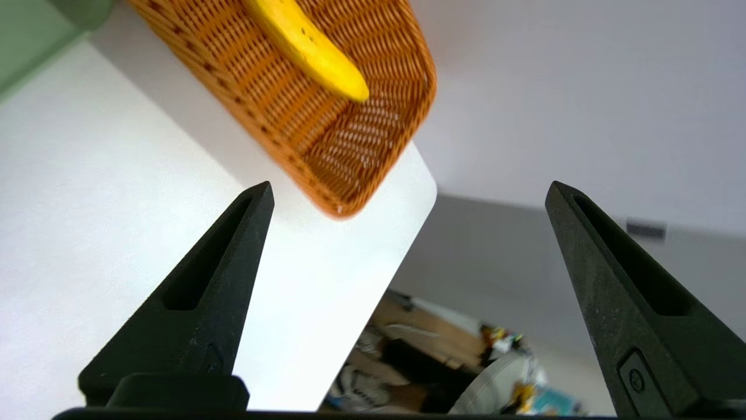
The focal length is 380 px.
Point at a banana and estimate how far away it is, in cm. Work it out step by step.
Position in the image: (294, 34)
Opposite edges: (292, 61), (322, 33)
Apparent size = √((322 - 292)² + (61 - 33)²) = 41 px
True size ≈ 3.6 cm
Distance = focal length × true size / apparent size = 380 × 3.6 / 41 = 33.4 cm
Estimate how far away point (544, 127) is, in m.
0.394
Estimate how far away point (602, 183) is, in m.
0.418
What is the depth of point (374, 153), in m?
0.350
